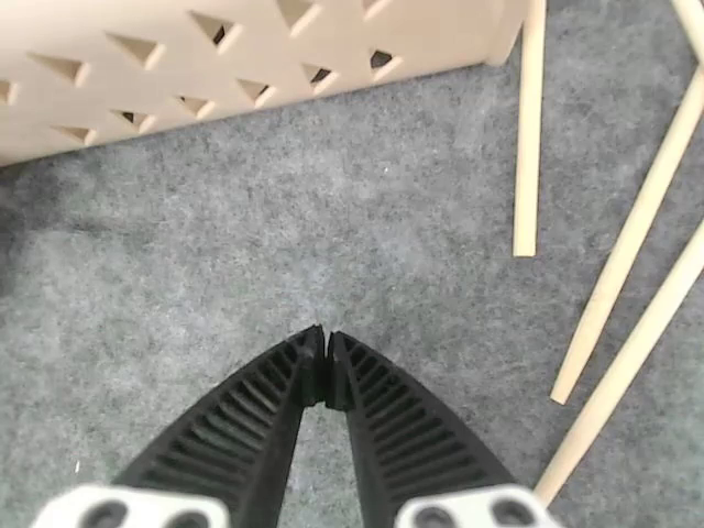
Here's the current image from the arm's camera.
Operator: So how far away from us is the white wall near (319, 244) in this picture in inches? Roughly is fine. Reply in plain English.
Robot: I don't see a white wall.
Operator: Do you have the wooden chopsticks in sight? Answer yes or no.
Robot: yes
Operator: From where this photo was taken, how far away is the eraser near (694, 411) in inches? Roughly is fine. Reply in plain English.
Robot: I can't answer that: there isn't an eraser in the photo.
